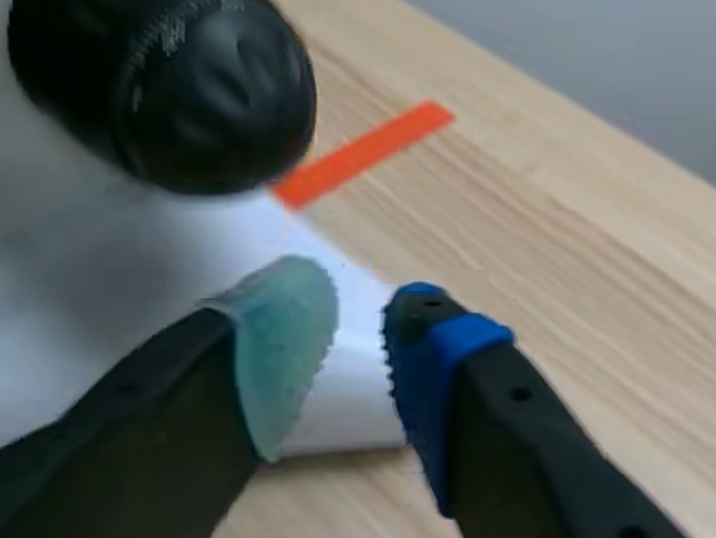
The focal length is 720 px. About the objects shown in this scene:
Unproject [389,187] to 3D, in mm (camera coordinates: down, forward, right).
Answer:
(-40, 359, 16)

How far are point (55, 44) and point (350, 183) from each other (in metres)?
0.208

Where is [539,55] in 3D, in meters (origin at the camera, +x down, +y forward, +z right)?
(-0.323, 1.079, 0.275)

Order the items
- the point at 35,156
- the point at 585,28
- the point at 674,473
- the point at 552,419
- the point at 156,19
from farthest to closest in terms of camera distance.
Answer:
the point at 585,28
the point at 674,473
the point at 35,156
the point at 156,19
the point at 552,419

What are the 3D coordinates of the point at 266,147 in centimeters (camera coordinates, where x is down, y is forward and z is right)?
(-2.7, 16.0, -2.0)

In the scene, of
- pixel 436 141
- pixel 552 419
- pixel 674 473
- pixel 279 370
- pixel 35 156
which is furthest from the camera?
pixel 436 141

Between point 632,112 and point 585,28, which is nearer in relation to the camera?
point 585,28

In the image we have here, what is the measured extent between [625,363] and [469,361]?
22.2 centimetres

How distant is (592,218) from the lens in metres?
0.354

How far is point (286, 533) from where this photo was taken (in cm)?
23.6

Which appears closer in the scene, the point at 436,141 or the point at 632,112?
the point at 436,141

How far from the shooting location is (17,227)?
0.666 feet

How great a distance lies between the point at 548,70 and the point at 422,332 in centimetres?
108.9

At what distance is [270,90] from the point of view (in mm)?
159

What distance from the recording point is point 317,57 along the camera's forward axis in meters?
0.433

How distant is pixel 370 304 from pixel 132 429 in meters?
0.154

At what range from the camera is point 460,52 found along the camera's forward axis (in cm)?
45.7

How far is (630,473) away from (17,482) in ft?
0.774

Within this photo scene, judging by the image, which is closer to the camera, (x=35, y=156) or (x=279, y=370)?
(x=279, y=370)

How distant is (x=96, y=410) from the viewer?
0.270 ft

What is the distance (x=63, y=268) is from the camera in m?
0.206

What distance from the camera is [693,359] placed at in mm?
295

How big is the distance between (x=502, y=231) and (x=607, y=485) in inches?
11.02
